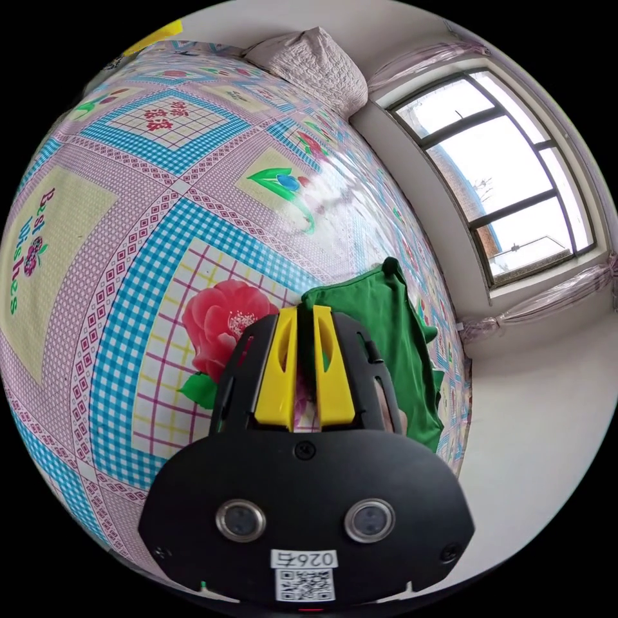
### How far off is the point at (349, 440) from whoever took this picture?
approx. 0.047 m

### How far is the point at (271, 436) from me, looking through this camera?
approx. 0.049 m

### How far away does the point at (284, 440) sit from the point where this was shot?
approx. 0.047 m

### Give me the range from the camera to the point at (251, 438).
approx. 0.047 m

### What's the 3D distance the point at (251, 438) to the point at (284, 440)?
approx. 0.010 m

